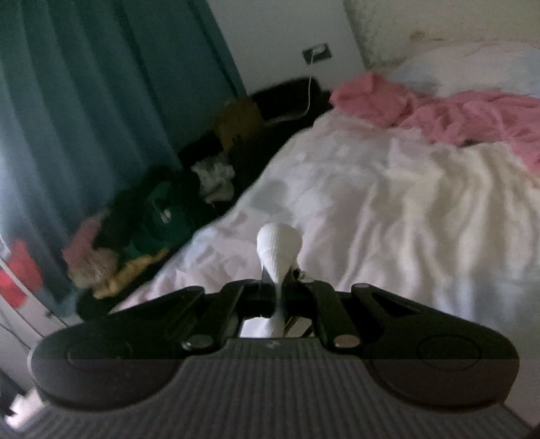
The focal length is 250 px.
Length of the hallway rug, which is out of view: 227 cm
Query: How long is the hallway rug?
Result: 227 cm
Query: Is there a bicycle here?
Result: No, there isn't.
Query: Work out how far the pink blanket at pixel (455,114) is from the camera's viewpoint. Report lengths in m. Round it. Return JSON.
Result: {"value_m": 0.44}
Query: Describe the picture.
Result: A tilted view over a dark two-fingered gripper shows a bunched whitish cloth between its tips, a pale bed-like surface with pink fabric, and a pile of dark and colourful items by a grey-blue curtain.
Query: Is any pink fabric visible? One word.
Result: Yes
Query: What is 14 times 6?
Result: 84
